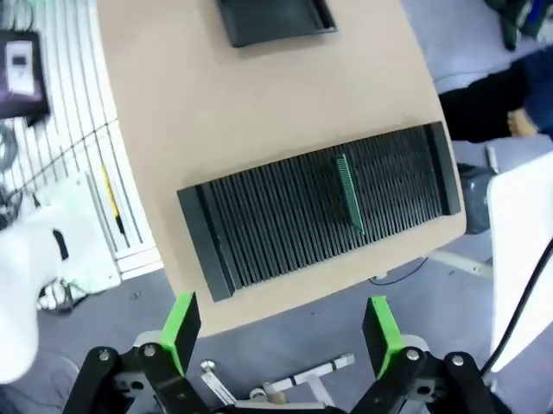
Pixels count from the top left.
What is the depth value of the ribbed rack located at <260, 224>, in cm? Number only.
47.9

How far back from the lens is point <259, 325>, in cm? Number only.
147.6

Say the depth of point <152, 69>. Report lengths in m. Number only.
0.441

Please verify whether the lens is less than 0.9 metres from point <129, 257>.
Yes

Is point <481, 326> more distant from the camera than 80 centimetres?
Yes

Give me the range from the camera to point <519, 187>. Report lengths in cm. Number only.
63.3

